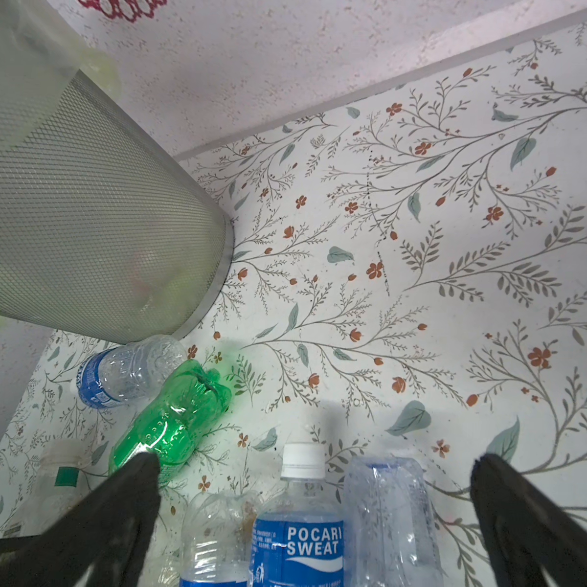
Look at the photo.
| fingertip-to-Pocari bottle at (298, 538) distance (mm) | 136 |
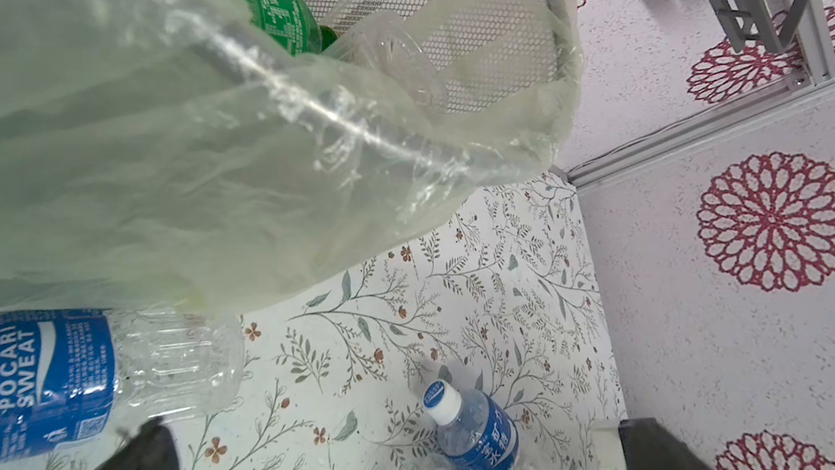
| fingertip-to-green bottle at (276, 9) distance (mm) | 202 |
